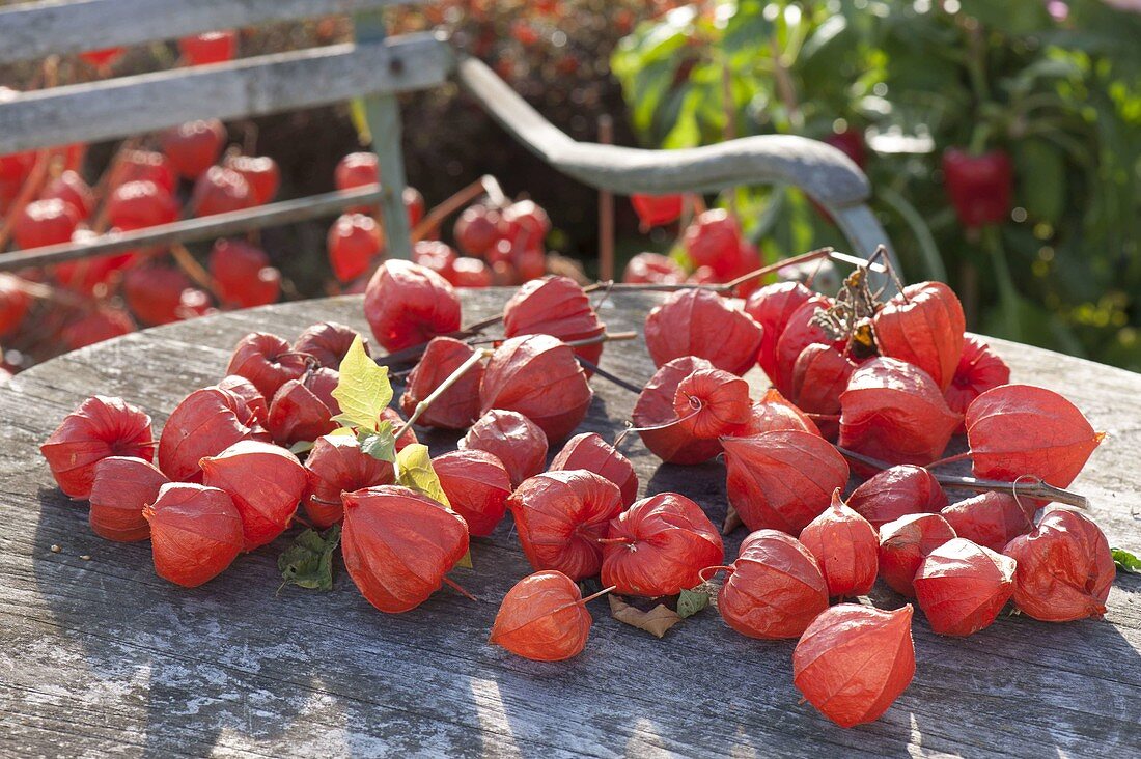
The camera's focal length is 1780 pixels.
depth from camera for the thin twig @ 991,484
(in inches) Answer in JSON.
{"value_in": 28.0}
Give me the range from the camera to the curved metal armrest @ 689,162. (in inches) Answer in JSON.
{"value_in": 42.3}
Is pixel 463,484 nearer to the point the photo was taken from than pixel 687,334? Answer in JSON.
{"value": true}
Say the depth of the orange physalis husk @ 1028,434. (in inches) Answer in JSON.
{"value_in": 27.7}
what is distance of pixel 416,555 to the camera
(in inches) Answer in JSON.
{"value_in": 25.8}
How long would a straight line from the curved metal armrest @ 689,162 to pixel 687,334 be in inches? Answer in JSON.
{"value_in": 11.8}
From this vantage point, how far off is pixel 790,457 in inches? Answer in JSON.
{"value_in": 27.3}
